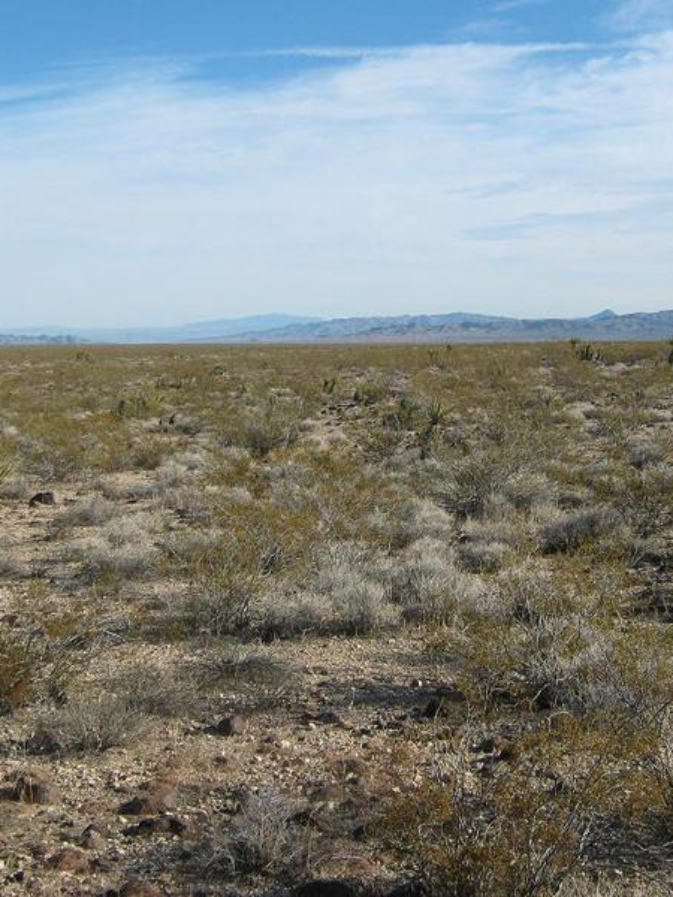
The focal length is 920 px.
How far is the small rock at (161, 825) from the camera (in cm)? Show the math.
Edges: (127, 827), (190, 828)
Physical span ≈ 34.3 cm
Span in pixels = sqrt((190 - 127)^2 + (828 - 827)^2) = 63 px
Distance = focal length * physical span / span in pixels = 920 * 34.3 / 63 = 500.9 cm
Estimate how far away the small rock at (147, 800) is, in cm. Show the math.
Edges: (118, 807), (176, 802)
Physical span ≈ 33.0 cm
Span in pixels = sqrt((176 - 118)^2 + (807 - 802)^2) = 58 px
Distance = focal length * physical span / span in pixels = 920 * 33.0 / 58 = 523.4 cm
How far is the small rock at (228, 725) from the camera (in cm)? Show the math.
Edges: (209, 730), (247, 725)
Physical span ≈ 26.8 cm
Span in pixels = sqrt((247 - 209)^2 + (730 - 725)^2) = 38 px
Distance = focal length * physical span / span in pixels = 920 * 26.8 / 38 = 648.8 cm
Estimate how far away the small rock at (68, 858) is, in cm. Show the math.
Edges: (45, 860), (90, 866)
Physical span ≈ 22.7 cm
Span in pixels = sqrt((90 - 45)^2 + (866 - 860)^2) = 45 px
Distance = focal length * physical span / span in pixels = 920 * 22.7 / 45 = 464.1 cm
